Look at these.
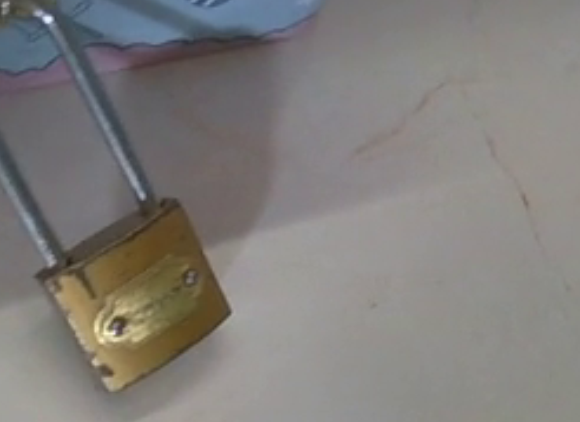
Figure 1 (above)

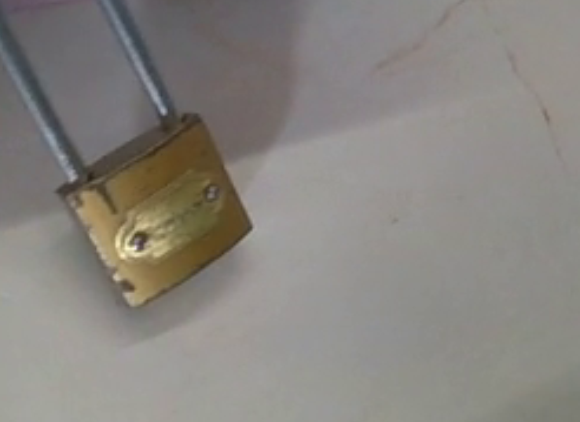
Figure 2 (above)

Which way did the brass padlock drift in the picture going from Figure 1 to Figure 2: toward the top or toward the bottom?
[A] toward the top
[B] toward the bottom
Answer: A
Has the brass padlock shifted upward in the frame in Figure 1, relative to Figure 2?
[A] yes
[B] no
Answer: B
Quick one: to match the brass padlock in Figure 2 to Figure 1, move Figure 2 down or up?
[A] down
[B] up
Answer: A
